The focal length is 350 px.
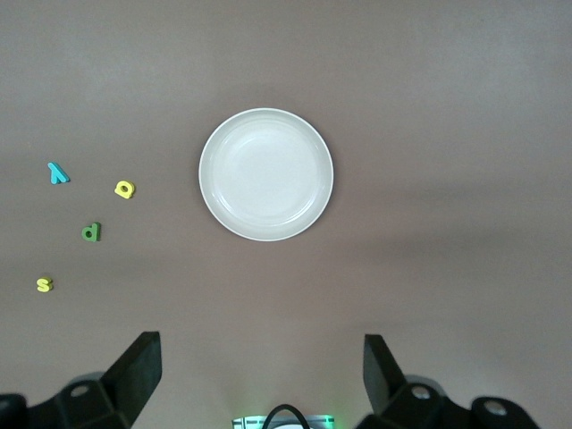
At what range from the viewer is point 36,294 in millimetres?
594

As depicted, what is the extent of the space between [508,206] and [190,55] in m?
0.537

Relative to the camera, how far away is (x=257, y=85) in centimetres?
49.9

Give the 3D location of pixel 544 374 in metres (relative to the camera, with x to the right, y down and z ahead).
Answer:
(0.472, 0.293, 0.631)

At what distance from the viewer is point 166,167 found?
0.533m

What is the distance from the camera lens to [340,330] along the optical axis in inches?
23.99

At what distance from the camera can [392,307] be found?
0.595 metres

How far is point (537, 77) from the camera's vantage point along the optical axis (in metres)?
0.493

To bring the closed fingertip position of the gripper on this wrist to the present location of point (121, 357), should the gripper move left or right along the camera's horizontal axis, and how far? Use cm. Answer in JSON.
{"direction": "left", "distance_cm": 5.0}

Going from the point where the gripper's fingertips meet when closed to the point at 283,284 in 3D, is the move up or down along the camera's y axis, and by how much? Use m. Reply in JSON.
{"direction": "down", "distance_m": 0.057}

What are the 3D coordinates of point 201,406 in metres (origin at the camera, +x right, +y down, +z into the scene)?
(-0.166, 0.365, 0.658)

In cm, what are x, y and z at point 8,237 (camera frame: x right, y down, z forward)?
(-46.1, 3.5, 56.5)

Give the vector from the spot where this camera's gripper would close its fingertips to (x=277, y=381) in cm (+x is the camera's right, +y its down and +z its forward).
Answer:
(-0.9, 24.8, 47.7)

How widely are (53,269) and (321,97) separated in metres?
0.524

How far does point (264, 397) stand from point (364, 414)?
0.194m

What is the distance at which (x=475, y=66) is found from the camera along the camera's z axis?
1.605ft

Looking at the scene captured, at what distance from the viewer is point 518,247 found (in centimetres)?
56.4

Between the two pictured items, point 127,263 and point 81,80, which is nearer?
point 81,80

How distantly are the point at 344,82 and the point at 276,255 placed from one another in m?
0.285

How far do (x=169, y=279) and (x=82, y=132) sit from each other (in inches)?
10.47

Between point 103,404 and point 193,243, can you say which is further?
point 193,243

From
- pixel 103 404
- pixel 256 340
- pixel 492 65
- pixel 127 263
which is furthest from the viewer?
pixel 256 340

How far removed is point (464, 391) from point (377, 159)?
1.558ft

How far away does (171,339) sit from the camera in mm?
618

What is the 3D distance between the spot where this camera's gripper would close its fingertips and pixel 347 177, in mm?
402

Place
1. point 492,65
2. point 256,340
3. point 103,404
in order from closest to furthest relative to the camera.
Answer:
point 103,404 < point 492,65 < point 256,340
